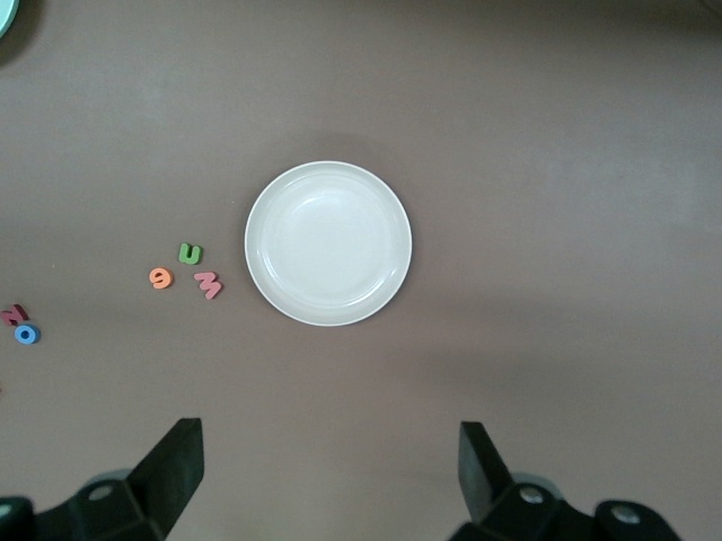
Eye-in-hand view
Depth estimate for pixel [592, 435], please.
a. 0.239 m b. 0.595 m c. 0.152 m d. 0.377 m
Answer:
b
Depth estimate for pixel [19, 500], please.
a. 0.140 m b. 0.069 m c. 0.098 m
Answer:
c
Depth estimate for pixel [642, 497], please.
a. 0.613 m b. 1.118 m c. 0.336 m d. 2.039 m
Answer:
a
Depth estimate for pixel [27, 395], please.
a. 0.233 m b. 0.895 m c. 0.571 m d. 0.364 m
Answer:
c
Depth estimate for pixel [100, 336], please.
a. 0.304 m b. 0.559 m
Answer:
b
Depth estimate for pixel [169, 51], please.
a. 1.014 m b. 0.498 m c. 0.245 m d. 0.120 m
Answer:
b
